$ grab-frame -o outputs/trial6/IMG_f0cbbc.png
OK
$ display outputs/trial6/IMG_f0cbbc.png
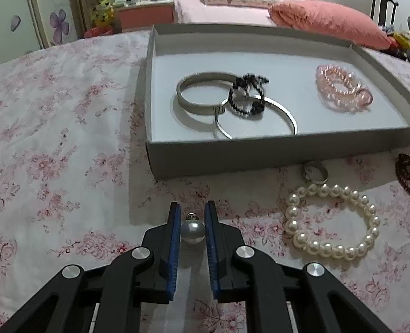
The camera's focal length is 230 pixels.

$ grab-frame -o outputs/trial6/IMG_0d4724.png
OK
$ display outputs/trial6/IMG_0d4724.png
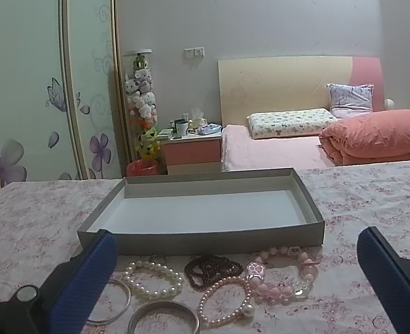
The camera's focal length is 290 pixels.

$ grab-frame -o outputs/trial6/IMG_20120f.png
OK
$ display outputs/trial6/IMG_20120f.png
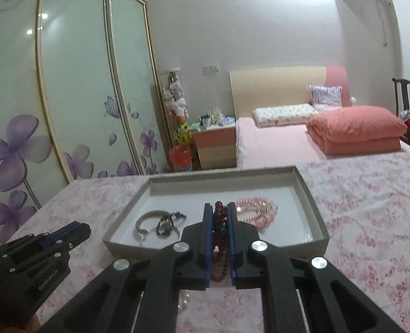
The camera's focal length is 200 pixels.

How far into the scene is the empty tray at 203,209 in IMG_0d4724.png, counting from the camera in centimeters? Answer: 47.7 cm
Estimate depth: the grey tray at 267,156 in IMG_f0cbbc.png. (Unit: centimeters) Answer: 14.7 cm
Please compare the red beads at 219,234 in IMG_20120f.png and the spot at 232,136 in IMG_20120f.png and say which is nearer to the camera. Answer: The red beads at 219,234 in IMG_20120f.png
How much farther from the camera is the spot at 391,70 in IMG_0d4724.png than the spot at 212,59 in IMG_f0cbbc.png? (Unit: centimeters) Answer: 196.6 cm
